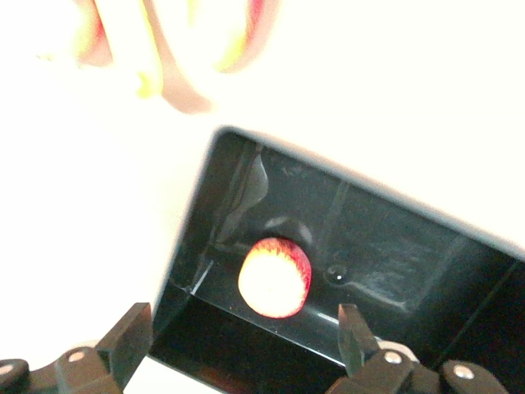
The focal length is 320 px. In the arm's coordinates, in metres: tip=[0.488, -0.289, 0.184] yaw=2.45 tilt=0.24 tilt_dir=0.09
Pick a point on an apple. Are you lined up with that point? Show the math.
Apple: at (276, 271)
Going straight down, the gripper lands at: (284, 213)
Offset right in the image ≈ -0.001 m
Offset up in the image ≈ -0.038 m
Image right, in the arm's axes = (cos(yaw), sin(yaw)) = (cos(2.45), sin(2.45)) = (-0.770, 0.638)
Image up, in the arm's axes = (-sin(yaw), cos(yaw)) = (-0.638, -0.770)
Move = offset right × image right + offset up × image up = -0.001 × (-0.770, 0.638) + (-0.038) × (-0.638, -0.770) = (0.025, 0.029) m
Goal = tip + move = (0.488, -0.289) + (0.025, 0.029) = (0.513, -0.260) m
Length of the move = √(0.025² + 0.029²) = 0.038 m
Lined up (within 0.02 m)? 0.038 ≥ 0.02, so no
